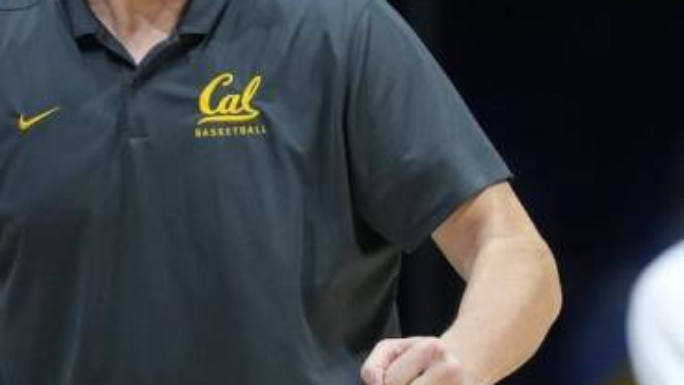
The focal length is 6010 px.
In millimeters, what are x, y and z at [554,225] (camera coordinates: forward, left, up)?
(17878, -632, -99)

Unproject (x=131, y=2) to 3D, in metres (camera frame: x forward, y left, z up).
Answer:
(7.94, 0.28, 0.25)

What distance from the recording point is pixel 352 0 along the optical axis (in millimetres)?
7891

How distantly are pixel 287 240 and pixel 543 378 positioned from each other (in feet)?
33.5

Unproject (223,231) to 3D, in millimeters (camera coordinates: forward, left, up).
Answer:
(7608, 149, -49)

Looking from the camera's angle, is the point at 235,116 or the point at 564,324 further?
the point at 564,324

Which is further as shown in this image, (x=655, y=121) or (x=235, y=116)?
(x=655, y=121)

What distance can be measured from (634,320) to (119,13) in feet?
17.9

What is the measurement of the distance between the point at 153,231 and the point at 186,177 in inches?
3.2

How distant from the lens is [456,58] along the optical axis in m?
18.0

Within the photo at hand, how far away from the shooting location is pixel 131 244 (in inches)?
301

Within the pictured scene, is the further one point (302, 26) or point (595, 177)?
point (595, 177)

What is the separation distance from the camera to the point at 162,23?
7917 millimetres

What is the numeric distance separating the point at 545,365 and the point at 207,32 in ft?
33.0

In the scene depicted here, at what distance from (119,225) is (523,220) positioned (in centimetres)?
52

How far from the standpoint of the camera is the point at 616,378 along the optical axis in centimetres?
1765

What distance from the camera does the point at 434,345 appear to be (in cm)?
711

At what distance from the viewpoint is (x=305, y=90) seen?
775cm

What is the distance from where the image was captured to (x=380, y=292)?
25.9 feet

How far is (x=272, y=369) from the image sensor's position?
7.57 m

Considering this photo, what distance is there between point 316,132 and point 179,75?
19cm
